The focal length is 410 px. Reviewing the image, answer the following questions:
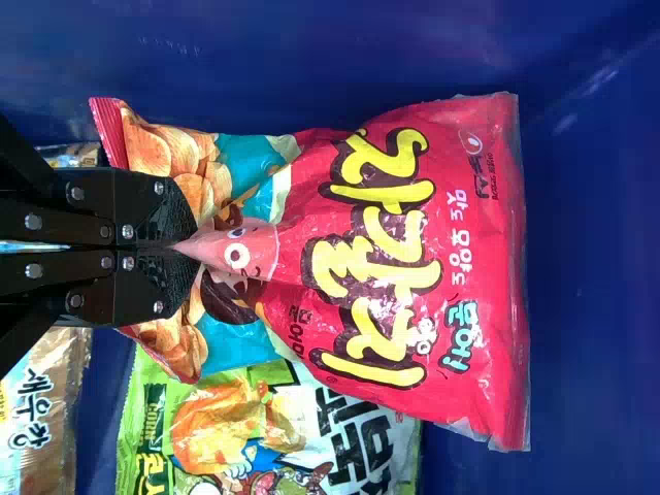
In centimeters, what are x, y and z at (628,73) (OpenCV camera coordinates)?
(13.8, -8.1, 18.9)

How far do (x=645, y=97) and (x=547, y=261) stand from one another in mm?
90

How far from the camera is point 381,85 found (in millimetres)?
219

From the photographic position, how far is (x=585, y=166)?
0.680ft

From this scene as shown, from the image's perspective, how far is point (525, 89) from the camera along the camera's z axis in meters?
0.221

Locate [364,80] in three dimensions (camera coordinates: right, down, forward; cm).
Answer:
(1.6, -8.8, 21.6)

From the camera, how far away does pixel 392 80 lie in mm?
216

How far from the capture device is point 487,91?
0.223m

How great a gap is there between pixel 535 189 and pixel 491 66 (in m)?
0.078

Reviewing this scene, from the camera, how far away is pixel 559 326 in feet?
0.698

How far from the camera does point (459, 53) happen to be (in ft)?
0.643

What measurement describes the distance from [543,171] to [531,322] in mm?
87

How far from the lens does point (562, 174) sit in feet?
0.724

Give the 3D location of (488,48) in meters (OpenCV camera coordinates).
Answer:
(0.074, -0.094, 0.194)

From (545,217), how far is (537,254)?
22mm

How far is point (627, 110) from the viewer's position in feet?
0.615

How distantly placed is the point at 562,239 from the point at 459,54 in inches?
4.37

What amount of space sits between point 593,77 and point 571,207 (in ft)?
0.219
